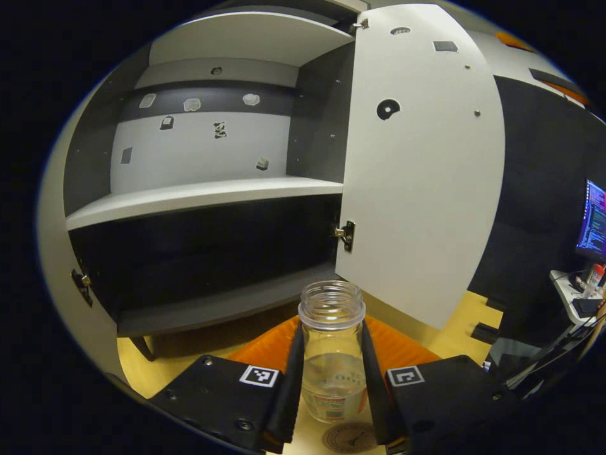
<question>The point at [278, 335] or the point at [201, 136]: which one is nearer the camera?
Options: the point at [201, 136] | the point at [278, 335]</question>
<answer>the point at [278, 335]</answer>
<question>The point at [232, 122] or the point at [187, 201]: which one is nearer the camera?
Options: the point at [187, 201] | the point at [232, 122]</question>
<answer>the point at [187, 201]</answer>
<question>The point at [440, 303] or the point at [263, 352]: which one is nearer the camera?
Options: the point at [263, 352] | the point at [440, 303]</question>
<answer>the point at [263, 352]</answer>
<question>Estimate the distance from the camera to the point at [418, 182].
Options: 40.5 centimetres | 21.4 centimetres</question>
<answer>21.4 centimetres</answer>
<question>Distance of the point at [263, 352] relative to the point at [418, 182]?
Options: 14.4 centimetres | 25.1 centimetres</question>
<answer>25.1 centimetres</answer>
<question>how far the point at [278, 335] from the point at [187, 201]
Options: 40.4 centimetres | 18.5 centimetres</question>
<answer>18.5 centimetres</answer>
